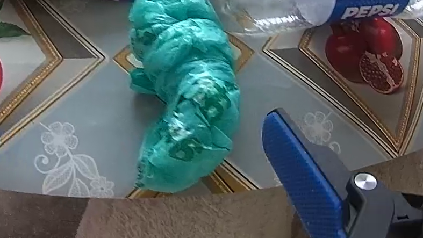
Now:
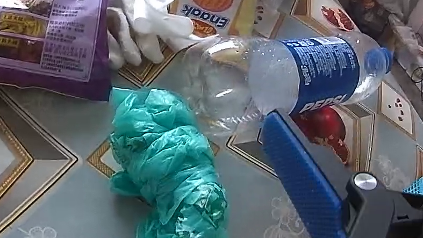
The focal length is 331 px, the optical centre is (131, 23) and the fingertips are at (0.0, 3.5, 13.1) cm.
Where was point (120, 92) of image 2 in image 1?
out of view
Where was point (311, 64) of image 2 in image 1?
out of view
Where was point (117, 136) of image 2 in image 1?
[132, 29]
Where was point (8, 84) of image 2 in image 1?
out of view
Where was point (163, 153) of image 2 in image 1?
[168, 44]
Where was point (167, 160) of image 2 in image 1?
[171, 51]
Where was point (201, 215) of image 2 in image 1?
[195, 110]
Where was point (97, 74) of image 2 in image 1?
out of view
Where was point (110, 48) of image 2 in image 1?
out of view
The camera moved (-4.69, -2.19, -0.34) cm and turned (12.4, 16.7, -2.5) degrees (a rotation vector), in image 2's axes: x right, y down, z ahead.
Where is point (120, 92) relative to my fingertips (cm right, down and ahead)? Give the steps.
Same point in image 1: out of view, so can't triangulate
Depth ≈ 20.1 cm
Right of the camera = (x - centre x) × depth / focal length = (120 - 131) × 20.1 / 331 = -0.7 cm
Down from the camera = (y - centre y) × depth / focal length = (92 - 23) × 20.1 / 331 = 4.2 cm
From the fingertips = (right, down, depth) - fingertips = (-0.7, 4.2, 20.1) - (0.0, 3.5, 13.1) = (-0.7, 0.7, 7.0) cm
Between the fingers? no
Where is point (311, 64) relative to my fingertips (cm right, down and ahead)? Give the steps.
Same point in image 1: out of view, so can't triangulate
Depth ≈ 21.4 cm
Right of the camera ≈ 13.1 cm
Down from the camera ≈ 2.9 cm
From the fingertips = (right, down, depth) - fingertips = (13.1, 2.9, 21.4) - (0.0, 3.5, 13.1) = (13.1, -0.6, 8.3) cm
Between the fingers? no
